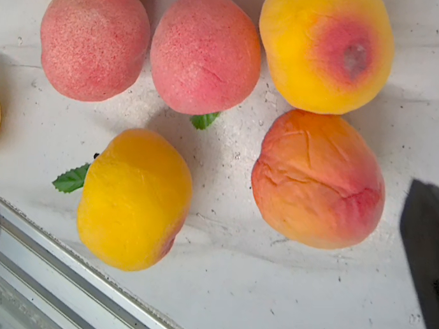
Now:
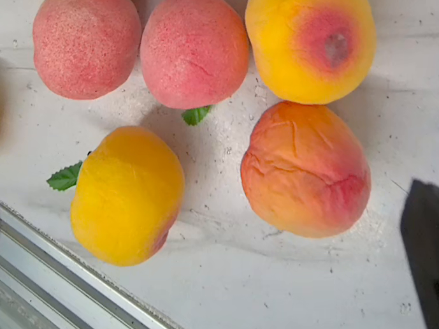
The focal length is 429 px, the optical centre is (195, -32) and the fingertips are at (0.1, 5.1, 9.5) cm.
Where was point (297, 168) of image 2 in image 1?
[311, 179]
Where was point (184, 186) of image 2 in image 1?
[191, 190]
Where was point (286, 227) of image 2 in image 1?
[297, 237]
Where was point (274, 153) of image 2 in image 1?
[288, 163]
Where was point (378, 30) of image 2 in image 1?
[395, 40]
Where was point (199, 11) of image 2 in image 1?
[213, 16]
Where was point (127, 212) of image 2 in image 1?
[135, 217]
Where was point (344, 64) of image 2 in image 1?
[362, 76]
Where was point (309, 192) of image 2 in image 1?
[324, 205]
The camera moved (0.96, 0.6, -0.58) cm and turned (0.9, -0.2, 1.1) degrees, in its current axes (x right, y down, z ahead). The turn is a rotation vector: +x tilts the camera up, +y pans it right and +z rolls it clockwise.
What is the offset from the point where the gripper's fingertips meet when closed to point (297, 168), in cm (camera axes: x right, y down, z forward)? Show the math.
Match in image 1: (311, 179)
Lens distortion: small
Corrected for the turn = (311, 179) rotated by (-0.9, 0.2, -1.1) degrees = (318, 185)
Shift in x = 318 − 297 = 21 px
Pixels from centre = 318 − 195 = 123 px
Depth = (focal length × move right − pixels from centre × move ahead) ÷ shift = (429 × 0.96 − 123 × (-0.58)) ÷ 21 = (411.84 − (-71.34)) ÷ 21 = 483.18 ÷ 21 = 23.0 cm
Right of the camera ≈ 5.5 cm
Down from the camera ≈ 10.0 cm
From the fingertips = (right, down, depth) − fingertips = (5.5, 10.0, 23.0) − (0.1, 5.1, 9.5) = (5.4, 4.9, 13.5) cm
Would the fingertips close on that exact spot? no
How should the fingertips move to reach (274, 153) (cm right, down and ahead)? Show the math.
Match in image 1: (288, 163)
Lens distortion: small
Corrected for the turn = (288, 163) rotated by (-0.9, 0.2, -1.1) degrees = (294, 169)
Shift in x = 294 − 274 = 20 px
Pixels from centre = 294 − 195 = 99 px
Depth = (focal length × move right − pixels from centre × move ahead) ÷ shift = (429 × 0.96 − 99 × (-0.58)) ÷ 20 = (411.84 − (-57.42)) ÷ 20 = 469.26 ÷ 20 = 23.5 cm
Right of the camera ≈ 4.3 cm
Down from the camera ≈ 9.4 cm
From the fingertips = (right, down, depth) − fingertips = (4.3, 9.4, 23.5) − (0.1, 5.1, 9.5) = (4.2, 4.3, 14.0) cm
Would the fingertips close on that exact spot? no
